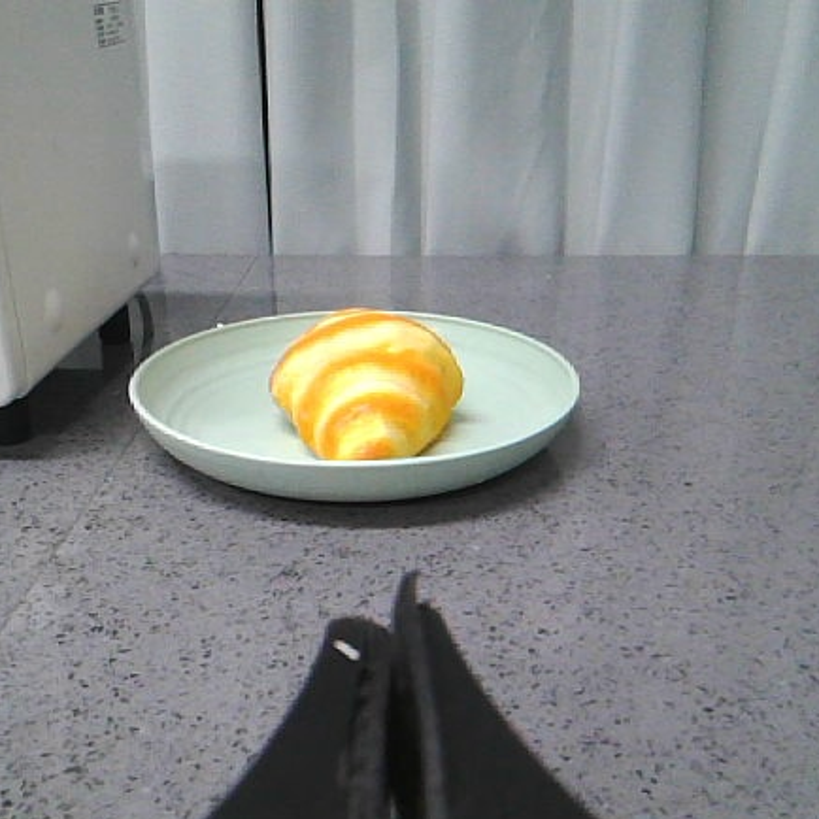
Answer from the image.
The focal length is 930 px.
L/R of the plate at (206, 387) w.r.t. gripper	left
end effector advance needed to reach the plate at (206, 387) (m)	0.33
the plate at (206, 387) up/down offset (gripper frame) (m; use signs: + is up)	-0.07
